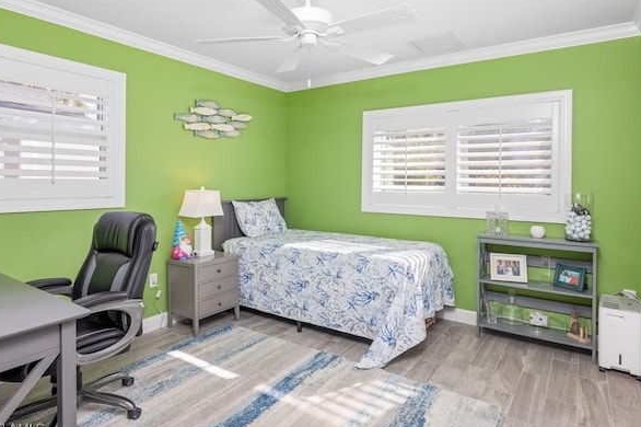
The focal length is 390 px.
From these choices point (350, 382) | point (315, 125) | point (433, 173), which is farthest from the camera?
point (315, 125)

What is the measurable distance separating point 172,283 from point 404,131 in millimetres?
2746

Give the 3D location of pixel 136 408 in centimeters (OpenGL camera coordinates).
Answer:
(-103, -109, -220)

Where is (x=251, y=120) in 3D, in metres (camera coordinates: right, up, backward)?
(-0.81, 1.08, -4.55)

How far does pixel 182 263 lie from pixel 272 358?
3.93ft

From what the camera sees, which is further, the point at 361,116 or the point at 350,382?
the point at 361,116

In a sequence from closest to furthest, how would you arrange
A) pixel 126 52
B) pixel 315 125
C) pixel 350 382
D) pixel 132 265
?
1. pixel 132 265
2. pixel 350 382
3. pixel 126 52
4. pixel 315 125

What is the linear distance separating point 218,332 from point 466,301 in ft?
7.68

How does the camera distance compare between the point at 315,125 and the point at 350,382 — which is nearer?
the point at 350,382

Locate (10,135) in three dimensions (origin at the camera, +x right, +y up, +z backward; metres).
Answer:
(-2.13, 0.54, -2.67)

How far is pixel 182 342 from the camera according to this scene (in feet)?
10.7

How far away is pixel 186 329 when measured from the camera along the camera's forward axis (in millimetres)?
3589

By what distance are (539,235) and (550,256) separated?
0.24 meters

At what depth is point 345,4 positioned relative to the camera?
8.91 feet

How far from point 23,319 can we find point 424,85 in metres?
3.71

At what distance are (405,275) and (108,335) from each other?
1.95 metres

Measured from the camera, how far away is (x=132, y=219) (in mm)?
2319

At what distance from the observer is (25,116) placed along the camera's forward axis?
2753mm

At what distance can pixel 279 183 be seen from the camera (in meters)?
5.01

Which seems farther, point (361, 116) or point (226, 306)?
point (361, 116)

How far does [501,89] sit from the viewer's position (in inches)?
140

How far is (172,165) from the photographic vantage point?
371 cm

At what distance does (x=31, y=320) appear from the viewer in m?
1.52
